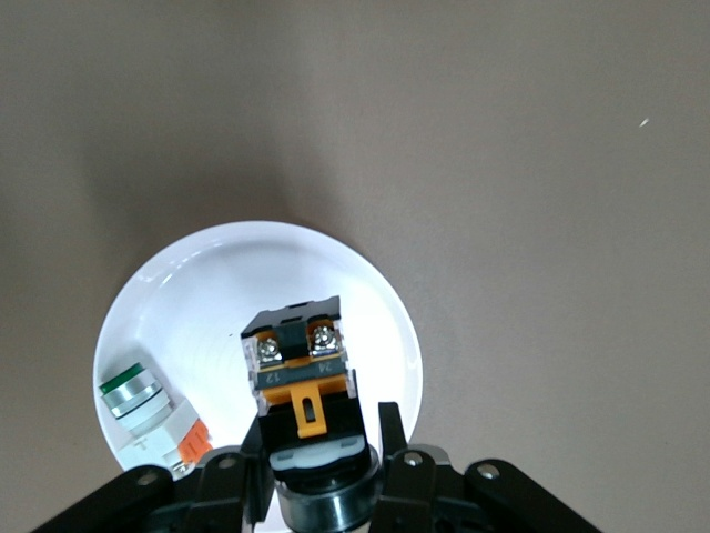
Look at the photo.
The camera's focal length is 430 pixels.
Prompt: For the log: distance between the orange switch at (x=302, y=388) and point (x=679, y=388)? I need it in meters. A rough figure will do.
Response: 0.28

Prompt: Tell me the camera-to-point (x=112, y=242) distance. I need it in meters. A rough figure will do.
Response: 0.25

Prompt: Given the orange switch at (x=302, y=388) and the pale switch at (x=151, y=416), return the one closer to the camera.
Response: orange switch

